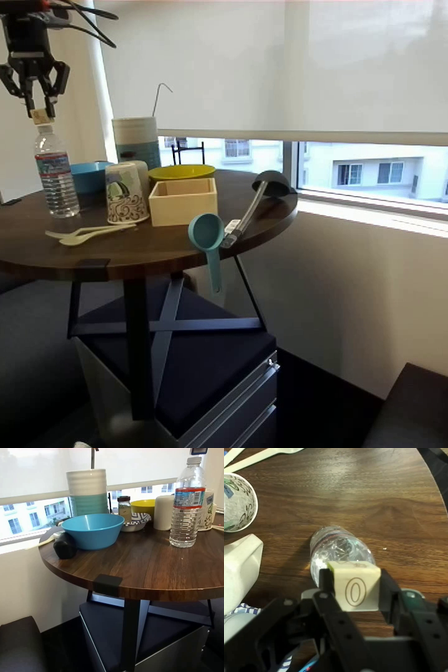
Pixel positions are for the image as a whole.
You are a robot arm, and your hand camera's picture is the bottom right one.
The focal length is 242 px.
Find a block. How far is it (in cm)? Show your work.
Pixel: (357, 591)
Endpoints: (354, 561), (354, 611)
Size in the image = 611 - 561 = 50 px
Actual size ~ 3.5 cm
Distance = focal length * actual size / size in the image = 242 * 3.5 / 50 = 16.9 cm
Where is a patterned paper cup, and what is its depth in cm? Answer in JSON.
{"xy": [236, 505], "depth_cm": 29.6}
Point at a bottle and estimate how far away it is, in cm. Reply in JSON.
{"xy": [339, 548], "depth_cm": 22.5}
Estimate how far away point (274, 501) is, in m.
0.373
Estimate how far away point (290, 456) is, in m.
0.359
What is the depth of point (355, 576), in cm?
15.9
